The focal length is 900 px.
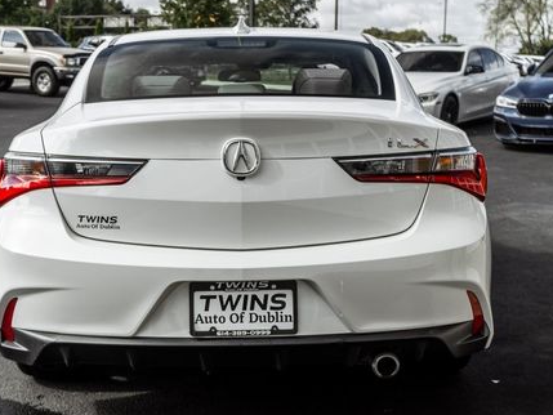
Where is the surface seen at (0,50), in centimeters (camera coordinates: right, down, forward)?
(-786, -446, 2523)

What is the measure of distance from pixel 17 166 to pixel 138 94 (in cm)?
80

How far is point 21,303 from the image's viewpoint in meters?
3.19

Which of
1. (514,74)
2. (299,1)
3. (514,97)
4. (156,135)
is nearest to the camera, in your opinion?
(156,135)

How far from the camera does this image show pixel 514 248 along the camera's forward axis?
6787 mm

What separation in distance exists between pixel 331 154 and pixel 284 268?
437 mm

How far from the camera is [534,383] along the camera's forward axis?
404 centimetres

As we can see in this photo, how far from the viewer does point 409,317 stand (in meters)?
3.19

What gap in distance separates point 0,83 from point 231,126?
2451 cm

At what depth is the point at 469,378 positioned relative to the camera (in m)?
4.10

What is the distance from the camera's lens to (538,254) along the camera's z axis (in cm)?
659

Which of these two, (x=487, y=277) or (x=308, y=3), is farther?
(x=308, y=3)

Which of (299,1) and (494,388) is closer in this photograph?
(494,388)

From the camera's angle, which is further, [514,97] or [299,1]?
[299,1]

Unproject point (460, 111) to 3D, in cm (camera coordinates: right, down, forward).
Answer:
(312, -163, 1525)

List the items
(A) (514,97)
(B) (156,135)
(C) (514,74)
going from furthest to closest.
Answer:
(C) (514,74) > (A) (514,97) > (B) (156,135)

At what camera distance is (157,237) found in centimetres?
313

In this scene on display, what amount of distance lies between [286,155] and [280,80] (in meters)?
1.23

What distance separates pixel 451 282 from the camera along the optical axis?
323 centimetres

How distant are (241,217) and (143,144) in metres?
0.42

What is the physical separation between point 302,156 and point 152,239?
60 centimetres

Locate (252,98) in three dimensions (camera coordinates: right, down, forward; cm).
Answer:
(-10, -43, 351)

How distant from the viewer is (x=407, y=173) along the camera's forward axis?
3.23 metres
